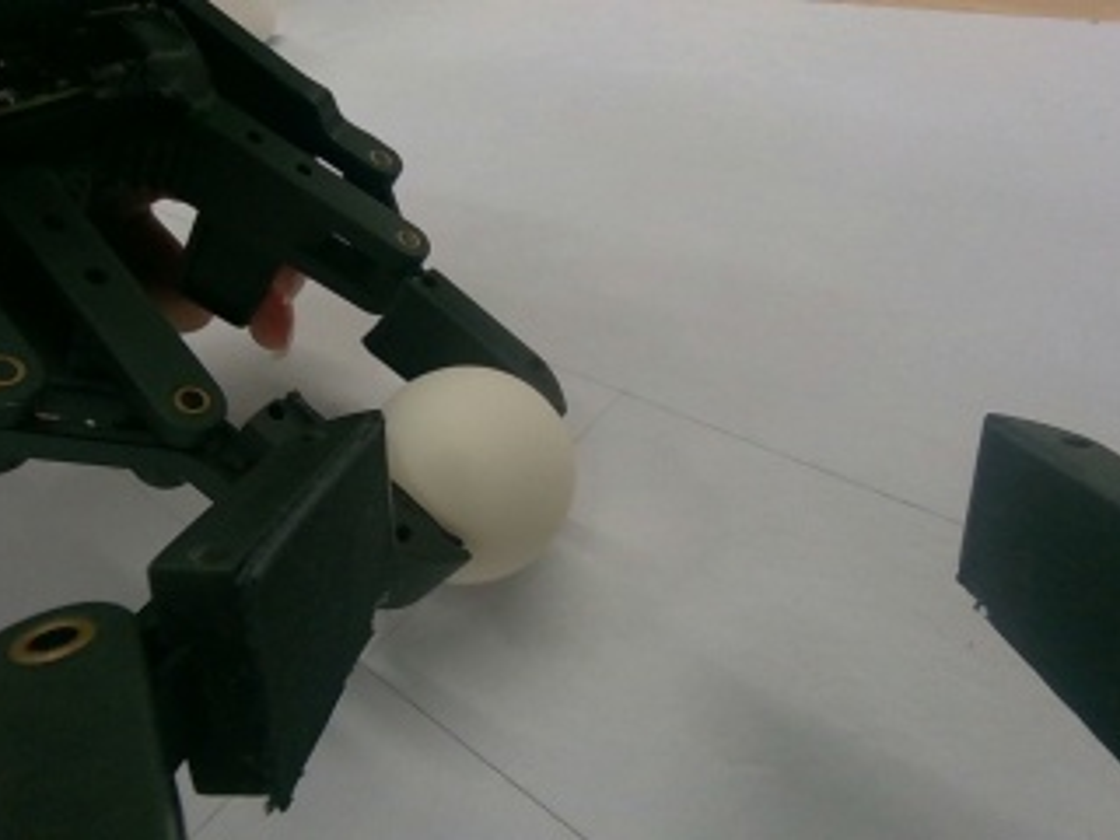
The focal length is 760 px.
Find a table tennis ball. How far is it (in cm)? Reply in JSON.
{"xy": [477, 432], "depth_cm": 13.2}
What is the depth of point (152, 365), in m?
0.110
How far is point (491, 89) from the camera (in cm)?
37.4
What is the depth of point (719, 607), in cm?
15.3
